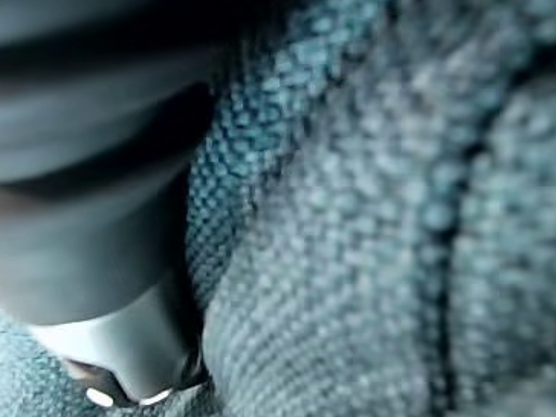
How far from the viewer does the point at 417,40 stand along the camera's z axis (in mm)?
42

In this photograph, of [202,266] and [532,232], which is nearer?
[532,232]

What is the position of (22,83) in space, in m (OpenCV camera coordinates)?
(-0.027, -0.013, 0.049)

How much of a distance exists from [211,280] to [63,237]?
21mm

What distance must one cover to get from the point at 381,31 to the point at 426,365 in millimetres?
33

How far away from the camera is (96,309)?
70mm

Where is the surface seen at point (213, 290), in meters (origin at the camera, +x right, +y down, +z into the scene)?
(-0.009, 0.012, 0.067)

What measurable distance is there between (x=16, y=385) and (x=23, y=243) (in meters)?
0.04

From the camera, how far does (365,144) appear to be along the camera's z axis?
1.73 inches

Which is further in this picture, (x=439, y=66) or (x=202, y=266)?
(x=202, y=266)

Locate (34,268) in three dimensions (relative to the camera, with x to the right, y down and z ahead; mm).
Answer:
(-35, 8, 68)

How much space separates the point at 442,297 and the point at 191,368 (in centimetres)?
4.9

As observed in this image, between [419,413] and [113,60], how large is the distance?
0.159 ft

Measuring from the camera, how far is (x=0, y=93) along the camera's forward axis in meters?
0.05

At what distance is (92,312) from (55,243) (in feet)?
0.04

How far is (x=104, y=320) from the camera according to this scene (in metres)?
0.07

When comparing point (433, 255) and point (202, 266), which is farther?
point (202, 266)

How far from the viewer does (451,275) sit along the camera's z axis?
0.135ft

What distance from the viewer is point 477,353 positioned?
0.04 metres

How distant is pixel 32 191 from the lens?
0.06 m

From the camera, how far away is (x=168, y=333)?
7.2 centimetres
